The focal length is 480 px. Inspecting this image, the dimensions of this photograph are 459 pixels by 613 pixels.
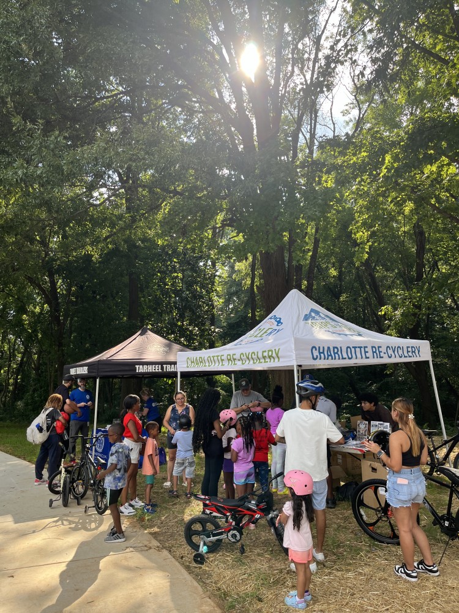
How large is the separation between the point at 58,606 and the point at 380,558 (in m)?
3.32

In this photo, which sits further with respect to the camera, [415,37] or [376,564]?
[415,37]

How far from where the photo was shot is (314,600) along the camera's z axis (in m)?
4.33

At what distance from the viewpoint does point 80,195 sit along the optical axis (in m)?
12.6

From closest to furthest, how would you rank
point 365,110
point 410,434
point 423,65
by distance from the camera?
point 410,434
point 423,65
point 365,110

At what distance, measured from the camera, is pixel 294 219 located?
36.6ft

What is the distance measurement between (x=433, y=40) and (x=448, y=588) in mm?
13135

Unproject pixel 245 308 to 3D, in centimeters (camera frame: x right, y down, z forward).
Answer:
(106, 10, 3145)

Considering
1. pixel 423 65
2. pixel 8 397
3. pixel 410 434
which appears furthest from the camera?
pixel 8 397

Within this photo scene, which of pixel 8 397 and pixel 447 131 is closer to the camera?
pixel 447 131

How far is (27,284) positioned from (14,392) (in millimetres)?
15529

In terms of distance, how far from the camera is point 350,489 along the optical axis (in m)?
7.51

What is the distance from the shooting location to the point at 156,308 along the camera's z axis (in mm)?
24469

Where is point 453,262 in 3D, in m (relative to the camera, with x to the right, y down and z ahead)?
(8.96, -1.77, 19.22)

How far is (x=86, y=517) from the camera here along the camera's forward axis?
7.21 metres

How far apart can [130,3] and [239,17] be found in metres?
3.51

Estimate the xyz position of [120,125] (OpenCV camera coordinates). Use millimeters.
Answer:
(-2811, -4638, 12375)

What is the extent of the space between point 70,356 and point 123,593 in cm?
2111

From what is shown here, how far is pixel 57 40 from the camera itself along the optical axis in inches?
442

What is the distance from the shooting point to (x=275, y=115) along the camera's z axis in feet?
48.3

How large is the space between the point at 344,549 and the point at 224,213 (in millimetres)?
9926

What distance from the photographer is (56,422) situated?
340 inches

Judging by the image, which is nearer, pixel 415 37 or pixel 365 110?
pixel 415 37
